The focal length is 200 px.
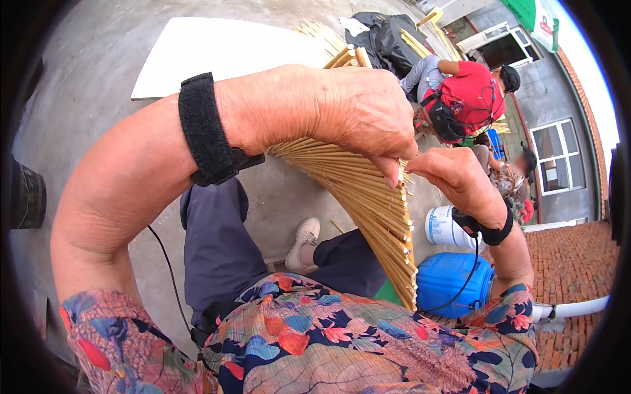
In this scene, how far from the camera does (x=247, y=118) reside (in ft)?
0.337

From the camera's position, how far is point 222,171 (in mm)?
112

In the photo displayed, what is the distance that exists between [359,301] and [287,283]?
148 millimetres

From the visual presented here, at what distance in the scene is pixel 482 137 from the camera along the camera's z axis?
1.322 m

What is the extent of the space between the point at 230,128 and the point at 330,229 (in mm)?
828

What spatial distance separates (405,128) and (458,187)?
0.101m

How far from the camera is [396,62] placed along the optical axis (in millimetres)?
1159

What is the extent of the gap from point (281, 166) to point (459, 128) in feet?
3.262

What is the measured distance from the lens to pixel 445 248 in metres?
1.384

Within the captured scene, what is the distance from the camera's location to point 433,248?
1275 mm

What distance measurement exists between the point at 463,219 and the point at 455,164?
4.91 inches

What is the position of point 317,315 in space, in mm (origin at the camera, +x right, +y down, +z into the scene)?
(2, 152, 225)

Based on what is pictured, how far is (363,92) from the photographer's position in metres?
0.127

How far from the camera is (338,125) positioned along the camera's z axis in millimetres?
133

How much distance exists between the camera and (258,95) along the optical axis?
10.2 centimetres

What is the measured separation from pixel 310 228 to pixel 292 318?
1.942 feet

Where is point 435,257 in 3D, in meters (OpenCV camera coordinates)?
(0.774, 0.403, 1.097)

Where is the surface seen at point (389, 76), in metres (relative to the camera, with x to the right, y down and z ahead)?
(0.060, -0.098, 0.137)
